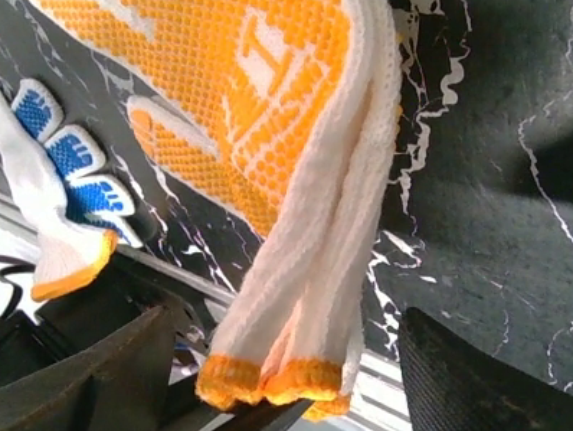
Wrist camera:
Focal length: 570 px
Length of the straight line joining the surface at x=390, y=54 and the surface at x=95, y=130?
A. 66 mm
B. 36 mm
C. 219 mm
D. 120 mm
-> C
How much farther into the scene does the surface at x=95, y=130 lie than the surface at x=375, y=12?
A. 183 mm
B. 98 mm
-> A
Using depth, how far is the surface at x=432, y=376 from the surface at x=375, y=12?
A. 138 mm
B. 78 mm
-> B
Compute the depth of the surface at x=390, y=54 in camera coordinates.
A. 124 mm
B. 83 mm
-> A
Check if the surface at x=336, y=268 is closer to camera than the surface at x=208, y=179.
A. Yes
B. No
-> A
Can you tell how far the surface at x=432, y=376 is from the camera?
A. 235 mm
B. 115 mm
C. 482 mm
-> B
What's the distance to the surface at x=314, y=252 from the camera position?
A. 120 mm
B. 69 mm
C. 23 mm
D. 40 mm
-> A
